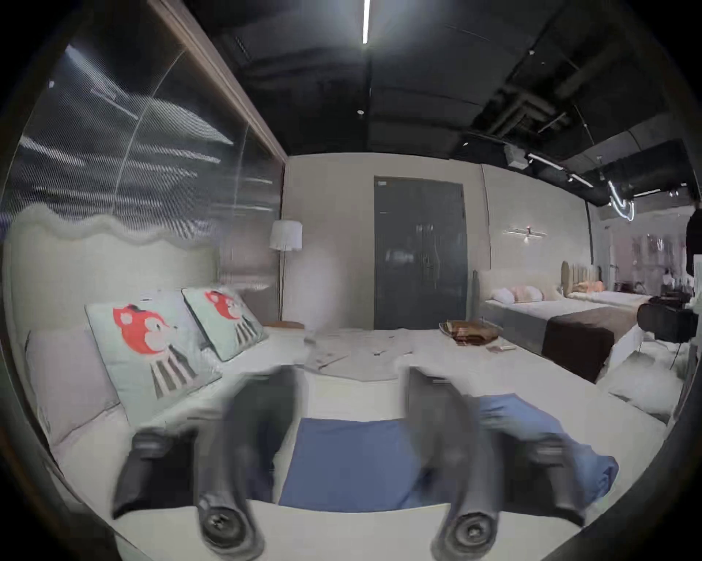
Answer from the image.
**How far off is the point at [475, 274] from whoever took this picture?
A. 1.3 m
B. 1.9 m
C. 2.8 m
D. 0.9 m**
C.

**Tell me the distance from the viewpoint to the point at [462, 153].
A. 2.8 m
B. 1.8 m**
A.

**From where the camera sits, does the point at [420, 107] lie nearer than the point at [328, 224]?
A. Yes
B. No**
A.

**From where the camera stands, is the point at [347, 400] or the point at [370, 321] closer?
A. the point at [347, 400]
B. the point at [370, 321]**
A.

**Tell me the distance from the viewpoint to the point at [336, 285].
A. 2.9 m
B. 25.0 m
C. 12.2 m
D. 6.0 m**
A.

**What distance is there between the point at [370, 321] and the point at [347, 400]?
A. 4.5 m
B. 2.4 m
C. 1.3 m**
B.

